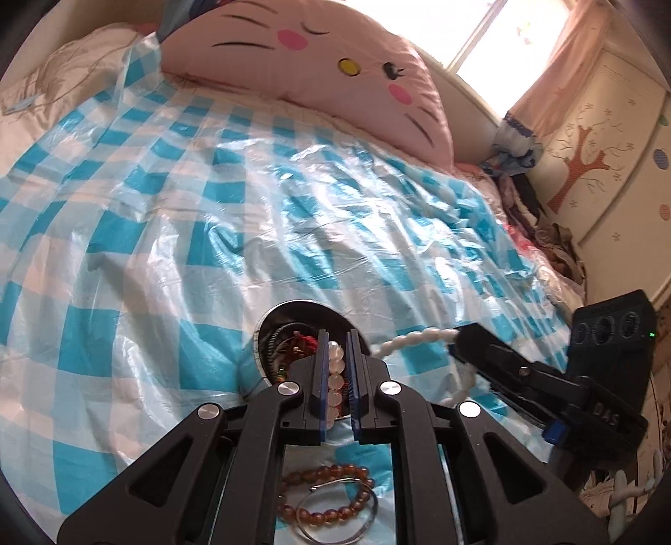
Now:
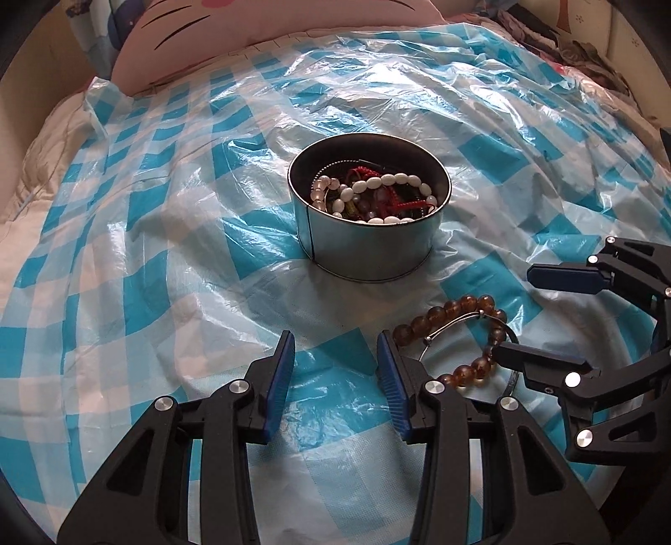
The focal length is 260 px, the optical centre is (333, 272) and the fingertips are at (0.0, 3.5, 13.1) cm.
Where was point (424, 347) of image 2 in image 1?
[308, 491]
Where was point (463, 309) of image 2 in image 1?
[344, 472]
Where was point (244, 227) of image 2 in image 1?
[196, 339]
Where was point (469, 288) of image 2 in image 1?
[355, 457]
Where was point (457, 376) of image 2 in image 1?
[326, 516]
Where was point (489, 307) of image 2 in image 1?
[364, 475]
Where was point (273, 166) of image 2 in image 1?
[240, 282]
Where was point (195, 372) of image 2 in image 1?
[128, 452]
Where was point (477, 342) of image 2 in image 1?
[348, 494]
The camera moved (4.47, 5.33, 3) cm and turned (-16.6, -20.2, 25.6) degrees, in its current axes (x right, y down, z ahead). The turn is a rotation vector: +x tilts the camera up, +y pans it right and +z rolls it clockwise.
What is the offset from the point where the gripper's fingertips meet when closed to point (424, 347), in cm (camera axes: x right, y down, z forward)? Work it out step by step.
Match in image 1: (308, 491)
Lens distortion: too large to triangulate
Estimated depth ≈ 12.9 cm
Right of the camera ≈ 4.9 cm
Down from the camera ≈ 4.0 cm
Offset = (right, down, depth) - fingertips = (4.9, 4.0, 12.9) - (0.0, 3.5, 13.1) = (4.9, 0.5, -0.2) cm
Would the fingertips close on that exact spot? maybe
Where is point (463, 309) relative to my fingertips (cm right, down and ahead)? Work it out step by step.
Match in image 1: (344, 472)
Lens distortion: too large to triangulate
Estimated depth ≈ 13.1 cm
Right of the camera ≈ 7.3 cm
Down from the camera ≈ 2.0 cm
Offset = (right, down, depth) - fingertips = (7.3, 2.0, 13.1) - (0.0, 3.5, 13.1) = (7.3, -1.5, 0.0) cm
Would the fingertips close on that exact spot? no
